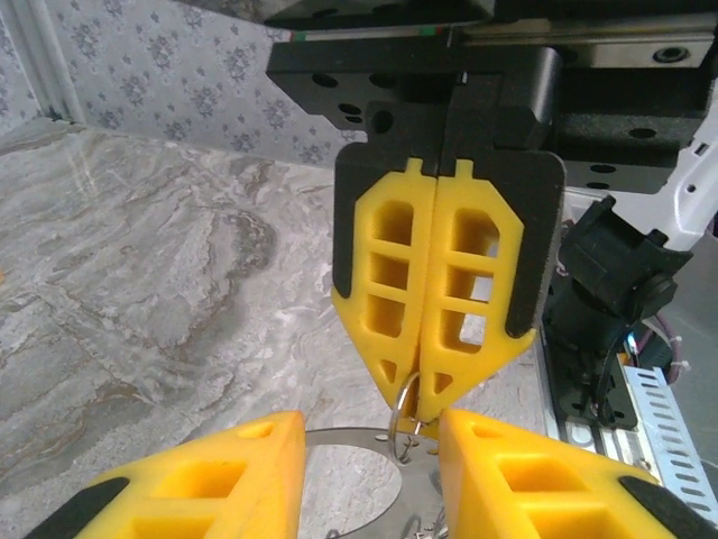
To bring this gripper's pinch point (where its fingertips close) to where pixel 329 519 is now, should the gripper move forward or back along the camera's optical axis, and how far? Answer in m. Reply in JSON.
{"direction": "forward", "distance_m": 0.210}

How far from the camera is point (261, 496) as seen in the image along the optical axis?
0.061 m

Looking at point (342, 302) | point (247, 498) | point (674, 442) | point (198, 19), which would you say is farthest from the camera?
point (198, 19)

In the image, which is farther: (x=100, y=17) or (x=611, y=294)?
(x=100, y=17)

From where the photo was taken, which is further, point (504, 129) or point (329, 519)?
point (329, 519)

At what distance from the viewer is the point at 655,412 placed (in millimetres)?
396

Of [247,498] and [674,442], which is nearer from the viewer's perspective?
[247,498]

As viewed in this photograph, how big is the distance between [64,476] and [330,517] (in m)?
0.188

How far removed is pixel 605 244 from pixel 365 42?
31.9cm

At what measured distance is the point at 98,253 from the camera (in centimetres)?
46.5

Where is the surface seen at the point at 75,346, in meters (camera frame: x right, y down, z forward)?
(-0.252, 0.066, 0.380)

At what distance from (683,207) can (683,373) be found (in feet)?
0.674

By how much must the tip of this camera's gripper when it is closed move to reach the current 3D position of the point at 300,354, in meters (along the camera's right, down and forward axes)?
(-0.060, 0.041, 0.308)

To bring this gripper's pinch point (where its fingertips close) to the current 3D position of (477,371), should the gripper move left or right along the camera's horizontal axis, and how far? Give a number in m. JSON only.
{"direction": "right", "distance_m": 0.025}

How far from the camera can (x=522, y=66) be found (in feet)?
0.286

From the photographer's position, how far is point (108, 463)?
313mm

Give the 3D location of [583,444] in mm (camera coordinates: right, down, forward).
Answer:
(184, 146, 366)

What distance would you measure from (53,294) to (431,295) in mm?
445

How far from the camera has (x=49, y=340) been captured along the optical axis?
0.381 m

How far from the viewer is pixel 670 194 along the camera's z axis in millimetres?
320

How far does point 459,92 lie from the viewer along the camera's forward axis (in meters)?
0.093

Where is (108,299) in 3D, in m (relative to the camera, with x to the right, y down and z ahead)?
(-0.247, 0.028, 0.421)

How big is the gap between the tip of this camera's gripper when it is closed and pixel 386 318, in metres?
0.034

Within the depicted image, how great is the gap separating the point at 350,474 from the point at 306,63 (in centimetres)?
29.9

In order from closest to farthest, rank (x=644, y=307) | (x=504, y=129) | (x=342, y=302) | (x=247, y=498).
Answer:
(x=247, y=498) → (x=504, y=129) → (x=342, y=302) → (x=644, y=307)

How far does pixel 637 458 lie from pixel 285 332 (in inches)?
12.64

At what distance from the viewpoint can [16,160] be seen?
572 millimetres
